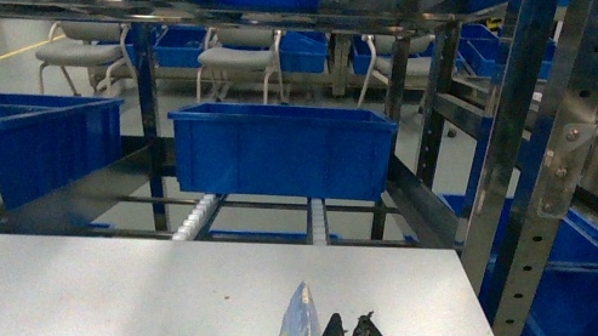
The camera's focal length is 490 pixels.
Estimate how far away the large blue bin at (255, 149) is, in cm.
103.5
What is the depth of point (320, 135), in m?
1.004
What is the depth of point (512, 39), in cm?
51.2
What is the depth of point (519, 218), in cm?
64.0
